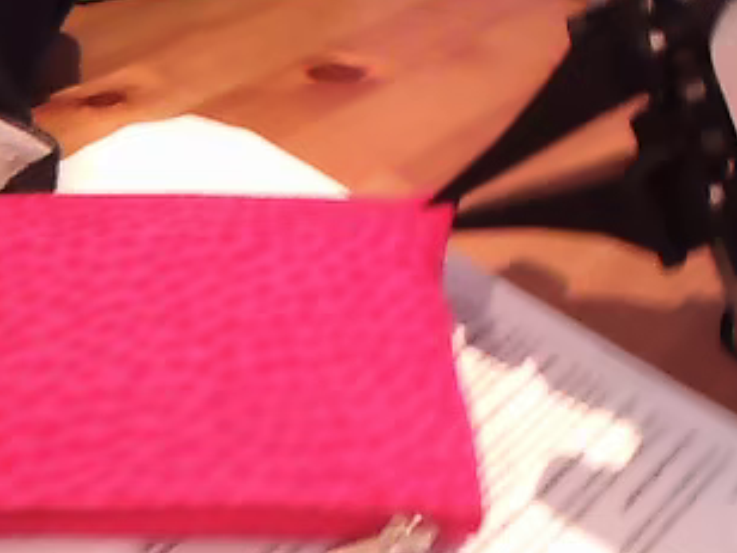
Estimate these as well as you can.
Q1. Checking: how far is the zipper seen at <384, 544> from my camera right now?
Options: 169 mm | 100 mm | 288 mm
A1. 288 mm

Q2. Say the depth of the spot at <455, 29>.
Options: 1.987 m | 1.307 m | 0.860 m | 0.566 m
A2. 0.566 m

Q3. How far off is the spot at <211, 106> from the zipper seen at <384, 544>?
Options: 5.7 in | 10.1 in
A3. 10.1 in

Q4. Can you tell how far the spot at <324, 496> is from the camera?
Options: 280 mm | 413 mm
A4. 280 mm

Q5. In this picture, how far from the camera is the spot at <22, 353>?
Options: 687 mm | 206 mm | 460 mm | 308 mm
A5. 308 mm

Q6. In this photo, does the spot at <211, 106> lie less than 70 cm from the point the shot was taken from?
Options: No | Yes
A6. Yes

